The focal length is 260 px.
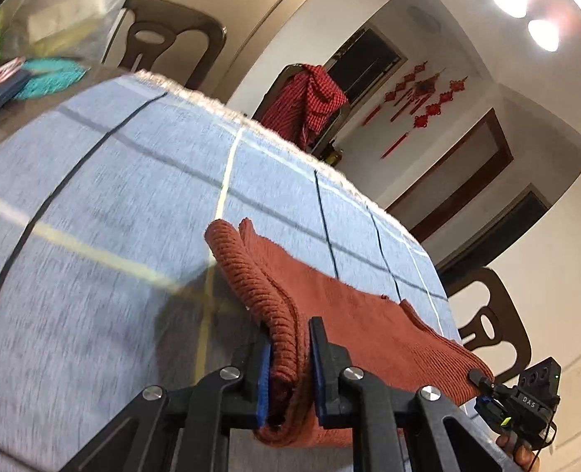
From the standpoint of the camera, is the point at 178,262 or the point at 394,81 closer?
the point at 178,262

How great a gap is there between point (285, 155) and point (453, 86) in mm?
2786

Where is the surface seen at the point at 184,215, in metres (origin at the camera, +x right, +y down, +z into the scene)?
(-0.100, -0.020, 0.225)

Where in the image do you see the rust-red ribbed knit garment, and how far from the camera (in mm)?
[360,324], 242 mm

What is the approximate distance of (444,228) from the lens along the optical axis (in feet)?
9.15

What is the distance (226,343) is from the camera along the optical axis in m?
0.17

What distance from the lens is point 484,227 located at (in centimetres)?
236.5

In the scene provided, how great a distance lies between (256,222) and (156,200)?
11.7cm

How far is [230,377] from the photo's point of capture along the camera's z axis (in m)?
0.07

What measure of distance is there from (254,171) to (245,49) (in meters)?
0.74

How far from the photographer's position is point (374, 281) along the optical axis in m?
0.38

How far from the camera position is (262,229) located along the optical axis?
0.29 m

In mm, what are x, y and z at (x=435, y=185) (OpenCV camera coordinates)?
(1778, -650, 2733)

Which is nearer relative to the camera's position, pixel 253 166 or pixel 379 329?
pixel 379 329

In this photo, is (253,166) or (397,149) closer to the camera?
(253,166)

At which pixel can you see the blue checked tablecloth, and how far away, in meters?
(107, 221), 0.165 meters

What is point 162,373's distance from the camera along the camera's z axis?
0.13 m

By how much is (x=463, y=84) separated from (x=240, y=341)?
3.05 metres

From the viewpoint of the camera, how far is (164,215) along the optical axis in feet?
0.69
